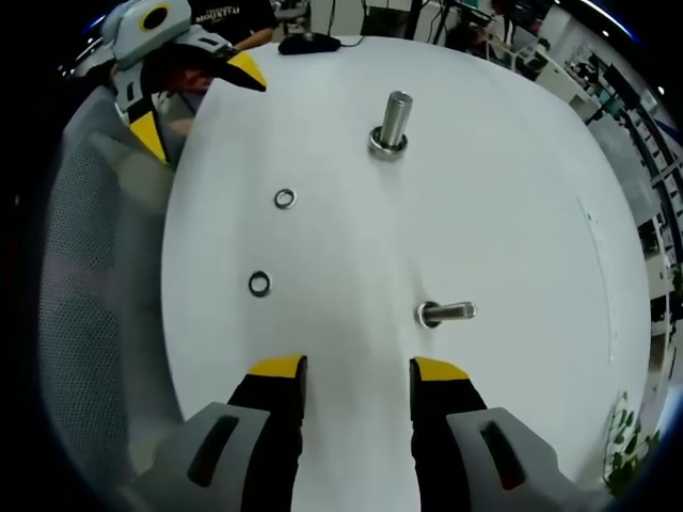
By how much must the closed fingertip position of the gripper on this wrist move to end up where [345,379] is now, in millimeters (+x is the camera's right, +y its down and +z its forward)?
(-7, 22, 19)

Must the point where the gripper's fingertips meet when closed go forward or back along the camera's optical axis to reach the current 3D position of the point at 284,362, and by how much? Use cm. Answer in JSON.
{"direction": "back", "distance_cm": 3.0}

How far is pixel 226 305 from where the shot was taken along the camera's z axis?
153mm

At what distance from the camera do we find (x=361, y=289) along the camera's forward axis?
163mm

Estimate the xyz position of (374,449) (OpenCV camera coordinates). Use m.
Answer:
(0.019, 0.146, 0.129)

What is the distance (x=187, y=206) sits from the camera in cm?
17.4

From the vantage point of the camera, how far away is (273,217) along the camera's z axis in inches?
6.87

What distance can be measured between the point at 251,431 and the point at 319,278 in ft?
0.391

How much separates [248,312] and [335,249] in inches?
3.21

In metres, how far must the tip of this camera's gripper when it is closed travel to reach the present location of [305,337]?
0.044

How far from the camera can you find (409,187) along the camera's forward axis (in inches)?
7.47

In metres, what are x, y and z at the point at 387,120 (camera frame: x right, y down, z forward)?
(0.032, -0.115, 0.158)

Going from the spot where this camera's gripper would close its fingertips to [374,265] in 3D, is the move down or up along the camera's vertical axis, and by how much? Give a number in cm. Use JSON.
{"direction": "up", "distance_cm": 5.8}

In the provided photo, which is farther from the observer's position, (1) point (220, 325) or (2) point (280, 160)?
(2) point (280, 160)

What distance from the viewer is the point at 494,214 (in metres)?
0.190

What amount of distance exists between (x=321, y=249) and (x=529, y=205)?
0.242 m

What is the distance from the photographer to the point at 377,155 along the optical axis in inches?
7.60

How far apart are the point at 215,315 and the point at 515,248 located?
0.912 feet

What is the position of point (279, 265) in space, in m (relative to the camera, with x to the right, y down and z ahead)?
(-0.053, 0.003, 0.164)

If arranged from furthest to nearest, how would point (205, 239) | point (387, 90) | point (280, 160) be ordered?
point (387, 90) → point (280, 160) → point (205, 239)

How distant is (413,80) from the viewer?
249 mm

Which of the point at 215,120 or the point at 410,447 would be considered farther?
the point at 215,120

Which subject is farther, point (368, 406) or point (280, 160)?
point (280, 160)

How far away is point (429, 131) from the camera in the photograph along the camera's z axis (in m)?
0.214

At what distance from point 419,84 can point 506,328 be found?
0.331m

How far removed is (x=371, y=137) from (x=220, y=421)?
0.728ft

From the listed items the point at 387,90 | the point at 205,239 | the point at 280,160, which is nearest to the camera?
the point at 205,239
